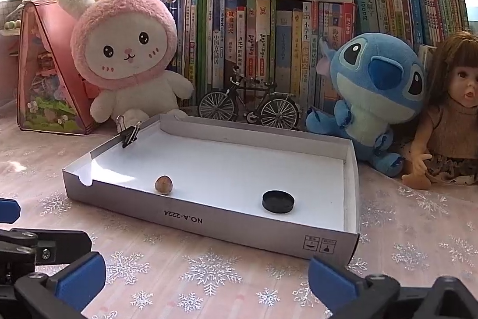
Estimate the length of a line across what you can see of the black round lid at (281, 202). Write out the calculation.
Real size ~ 3.4 cm
Endpoints: (262, 202), (294, 202)
Size in pixels = 294 - 262 = 32 px
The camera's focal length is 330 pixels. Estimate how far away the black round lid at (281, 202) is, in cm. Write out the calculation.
Distance from the camera = focal length * real size / size in pixels = 330 * 3.4 / 32 = 35.1 cm
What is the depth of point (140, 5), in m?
0.418
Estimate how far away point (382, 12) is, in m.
0.467
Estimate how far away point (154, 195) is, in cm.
29.3
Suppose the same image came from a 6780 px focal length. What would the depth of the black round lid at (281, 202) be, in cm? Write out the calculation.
Distance from the camera = focal length * real size / size in pixels = 6780 * 3.4 / 32 = 720.4 cm
